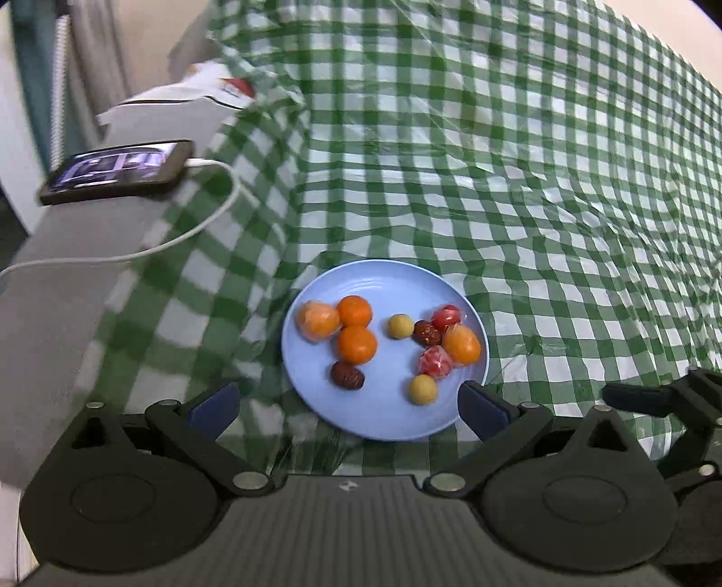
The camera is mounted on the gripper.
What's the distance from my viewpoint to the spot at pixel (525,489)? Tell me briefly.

0.050m.

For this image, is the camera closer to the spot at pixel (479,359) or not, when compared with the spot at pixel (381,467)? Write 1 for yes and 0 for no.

0

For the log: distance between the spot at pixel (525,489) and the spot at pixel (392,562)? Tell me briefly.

Around 0.029m, point to point.

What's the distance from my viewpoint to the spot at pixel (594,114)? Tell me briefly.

Maybe 0.501m.

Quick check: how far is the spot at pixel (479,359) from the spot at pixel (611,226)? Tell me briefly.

Roughly 0.455m.

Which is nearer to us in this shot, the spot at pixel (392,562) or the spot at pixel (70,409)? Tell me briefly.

The spot at pixel (392,562), it seems.

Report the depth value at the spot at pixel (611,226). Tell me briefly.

Estimated at 0.488m.

